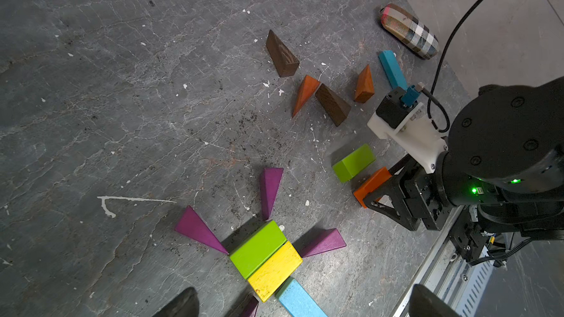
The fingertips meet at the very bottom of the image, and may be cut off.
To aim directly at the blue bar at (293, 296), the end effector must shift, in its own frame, down.
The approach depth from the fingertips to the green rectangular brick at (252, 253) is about 11.0 centimeters.
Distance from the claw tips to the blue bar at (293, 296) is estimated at 17.3 centimeters.
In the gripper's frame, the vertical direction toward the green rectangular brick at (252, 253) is down.
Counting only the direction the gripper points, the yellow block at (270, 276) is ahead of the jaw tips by 10.0 centimeters.
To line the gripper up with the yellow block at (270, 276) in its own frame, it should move 3.7 centimeters to the left and 10.4 centimeters down.
